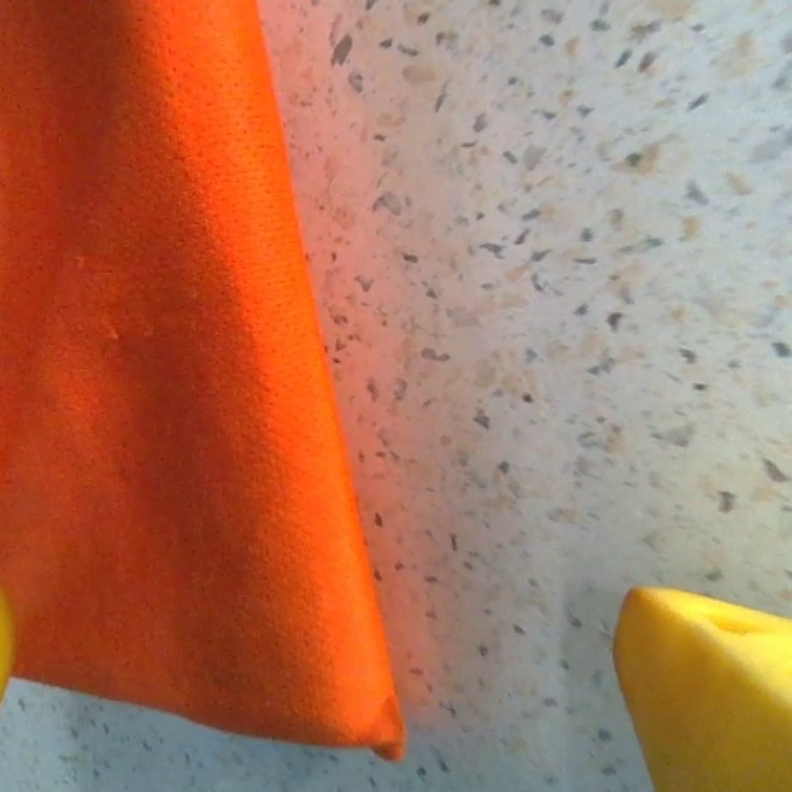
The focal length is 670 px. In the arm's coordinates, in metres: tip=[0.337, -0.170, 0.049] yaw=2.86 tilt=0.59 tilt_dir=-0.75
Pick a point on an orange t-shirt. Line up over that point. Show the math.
Orange t-shirt: at (95, 396)
Going straight down, the gripper lands at: (417, 524)
Error right in the image ≈ -0.058 m
Error up in the image ≈ 0.022 m
Image right, in the arm's axes = (cos(yaw), sin(yaw)) = (cos(2.86), sin(2.86)) = (-0.961, 0.278)
Image up, in the arm's axes = (-sin(yaw), cos(yaw)) = (-0.278, -0.961)
Move = error right · image right + error up · image up = -0.058 · (-0.961, 0.278) + 0.022 · (-0.278, -0.961) = (0.050, -0.037) m
Goal = tip + move = (0.337, -0.170) + (0.050, -0.037) = (0.387, -0.207) m
Distance to move = √(0.050² + (-0.037)²) = 0.062 m
Lined up to begin with (within 0.02 m)? 0.062 ≥ 0.02, so no
